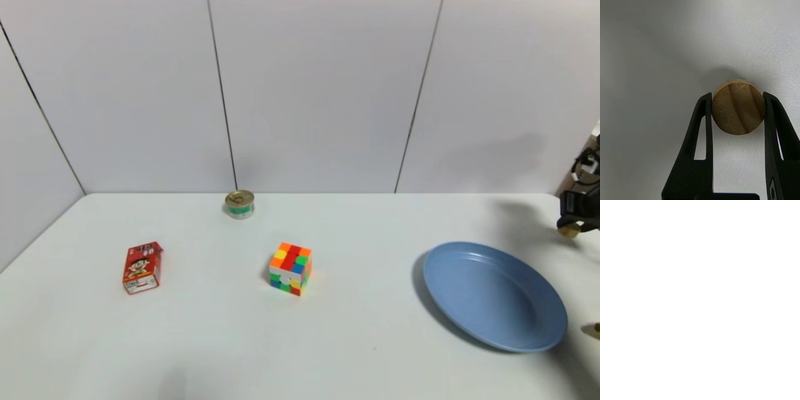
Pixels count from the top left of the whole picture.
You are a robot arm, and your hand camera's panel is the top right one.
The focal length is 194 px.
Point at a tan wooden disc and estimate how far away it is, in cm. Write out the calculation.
Pixel: (738, 108)
Edges: (738, 79), (738, 135)
Size in the image = 135 − 79 = 56 px
Physical size ≈ 3.4 cm
Depth = focal length × physical size / size in the image = 194 × 3.4 / 56 = 11.8 cm
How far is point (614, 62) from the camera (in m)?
0.151
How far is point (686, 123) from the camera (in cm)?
15.9
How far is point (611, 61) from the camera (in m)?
0.151
